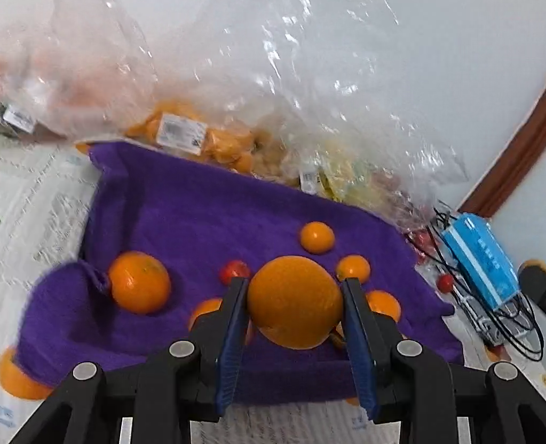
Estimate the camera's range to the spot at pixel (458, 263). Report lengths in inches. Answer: 18.0 in
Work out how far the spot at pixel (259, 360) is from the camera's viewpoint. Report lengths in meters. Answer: 0.223 m
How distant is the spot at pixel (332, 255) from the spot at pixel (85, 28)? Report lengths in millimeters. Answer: 330 mm
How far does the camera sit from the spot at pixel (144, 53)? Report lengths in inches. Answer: 8.8 in
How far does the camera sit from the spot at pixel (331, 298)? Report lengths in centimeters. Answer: 10.5 cm
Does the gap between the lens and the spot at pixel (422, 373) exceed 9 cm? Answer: no
